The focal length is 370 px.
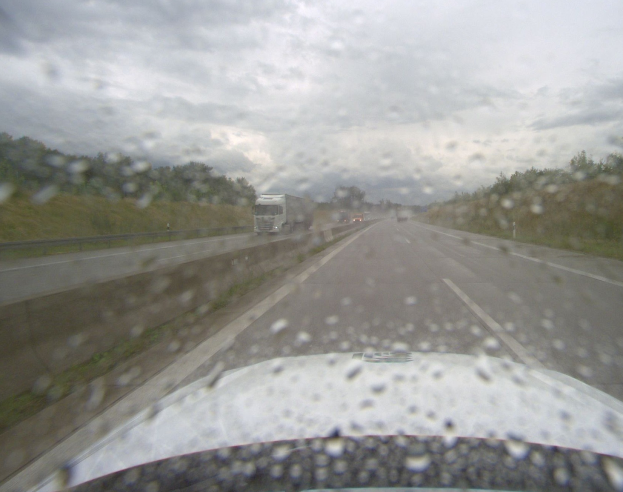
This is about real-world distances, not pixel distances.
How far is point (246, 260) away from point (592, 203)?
25347mm

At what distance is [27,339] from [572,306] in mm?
6842

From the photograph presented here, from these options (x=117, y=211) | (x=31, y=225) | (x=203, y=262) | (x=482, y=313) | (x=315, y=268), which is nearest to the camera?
(x=482, y=313)

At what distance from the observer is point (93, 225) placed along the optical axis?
2911 cm

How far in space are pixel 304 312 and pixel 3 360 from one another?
11.0ft

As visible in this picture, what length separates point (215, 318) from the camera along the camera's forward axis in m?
8.34

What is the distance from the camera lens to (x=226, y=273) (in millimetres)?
8428

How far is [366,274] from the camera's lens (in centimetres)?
970

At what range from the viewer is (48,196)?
3025 cm

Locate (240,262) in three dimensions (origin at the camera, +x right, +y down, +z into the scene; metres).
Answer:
(-1.46, 0.33, 8.53)

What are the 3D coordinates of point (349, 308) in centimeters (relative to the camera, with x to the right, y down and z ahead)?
(67, 99, 603)

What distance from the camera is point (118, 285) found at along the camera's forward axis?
5.07 m

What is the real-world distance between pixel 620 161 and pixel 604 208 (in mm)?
9023

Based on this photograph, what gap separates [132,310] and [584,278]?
877 cm

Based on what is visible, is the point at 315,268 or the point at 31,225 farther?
the point at 31,225

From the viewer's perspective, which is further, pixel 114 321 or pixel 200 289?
pixel 200 289

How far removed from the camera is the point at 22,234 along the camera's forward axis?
76.6 feet

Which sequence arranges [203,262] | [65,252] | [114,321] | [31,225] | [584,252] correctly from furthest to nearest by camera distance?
[31,225]
[65,252]
[584,252]
[203,262]
[114,321]

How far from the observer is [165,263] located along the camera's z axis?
21.3 ft

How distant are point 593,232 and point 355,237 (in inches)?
566

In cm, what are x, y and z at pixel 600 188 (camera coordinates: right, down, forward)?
(2165, -418, 2377)

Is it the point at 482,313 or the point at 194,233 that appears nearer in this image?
the point at 482,313

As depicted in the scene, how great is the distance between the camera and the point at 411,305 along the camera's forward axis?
19.1ft
